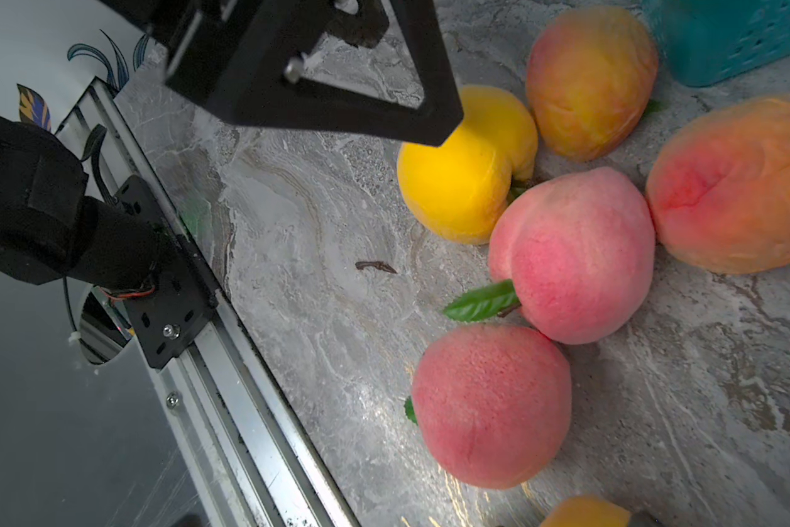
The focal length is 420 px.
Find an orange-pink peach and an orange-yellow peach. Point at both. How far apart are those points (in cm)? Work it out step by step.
Orange-pink peach: at (494, 375), depth ≈ 17.9 cm
Orange-yellow peach: at (750, 173), depth ≈ 16.0 cm
Offset across the image ≈ 12.0 cm
Depth offset = 17.9 − 16.0 = 1.9 cm
Total distance = √(offset across the image² + depth offset²) = √(12.0² + 1.9²) = 12.1 cm
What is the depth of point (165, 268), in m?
0.37
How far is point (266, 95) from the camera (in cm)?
10.6
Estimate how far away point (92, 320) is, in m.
0.40
